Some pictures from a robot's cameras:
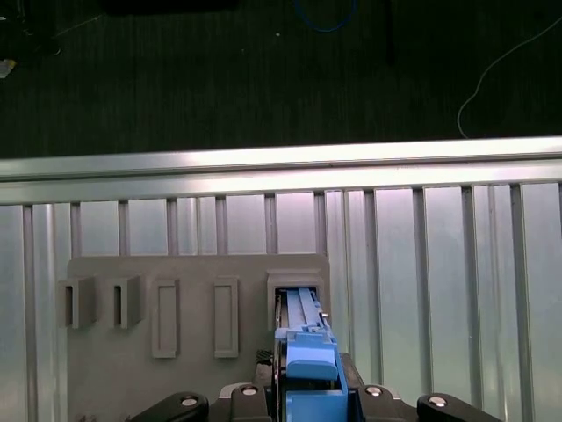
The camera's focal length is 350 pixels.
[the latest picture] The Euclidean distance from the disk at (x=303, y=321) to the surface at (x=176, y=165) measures 17 cm.
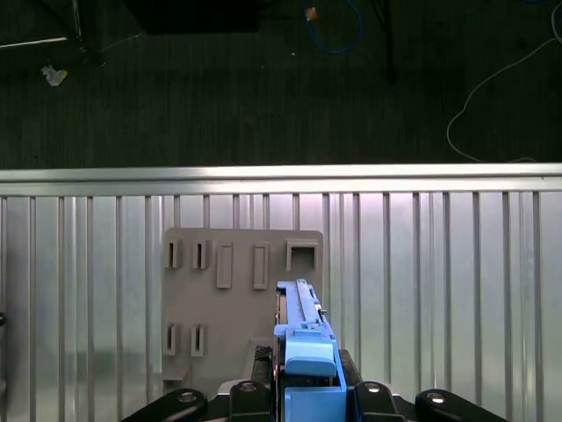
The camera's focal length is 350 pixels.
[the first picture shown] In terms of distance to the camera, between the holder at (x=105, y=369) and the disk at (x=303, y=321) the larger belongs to the holder.
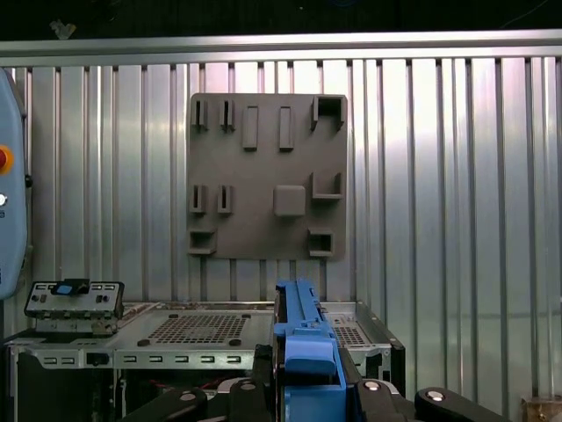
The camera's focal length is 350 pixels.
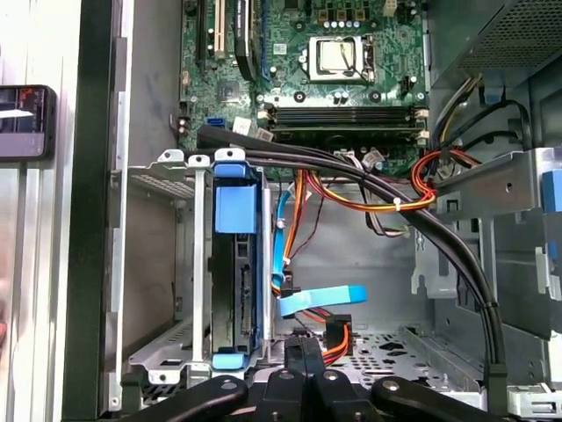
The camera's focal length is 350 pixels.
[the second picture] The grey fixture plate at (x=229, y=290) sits 45 cm from the camera.
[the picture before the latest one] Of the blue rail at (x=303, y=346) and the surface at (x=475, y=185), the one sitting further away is the surface at (x=475, y=185).
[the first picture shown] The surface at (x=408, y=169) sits 28 cm from the camera.
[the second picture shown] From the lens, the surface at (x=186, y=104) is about 129 cm away.
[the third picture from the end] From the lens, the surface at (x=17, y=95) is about 130 cm away.
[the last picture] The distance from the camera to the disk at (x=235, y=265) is 20 cm.
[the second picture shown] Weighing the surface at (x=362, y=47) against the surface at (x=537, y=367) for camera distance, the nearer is the surface at (x=537, y=367).
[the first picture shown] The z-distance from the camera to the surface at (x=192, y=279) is 27 cm.
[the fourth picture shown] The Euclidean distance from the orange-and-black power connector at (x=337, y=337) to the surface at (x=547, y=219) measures 13 cm.
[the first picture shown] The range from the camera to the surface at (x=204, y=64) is 111 cm.
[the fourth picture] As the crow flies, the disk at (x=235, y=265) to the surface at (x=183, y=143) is 19 cm.
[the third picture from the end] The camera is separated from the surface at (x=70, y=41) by 116 cm.
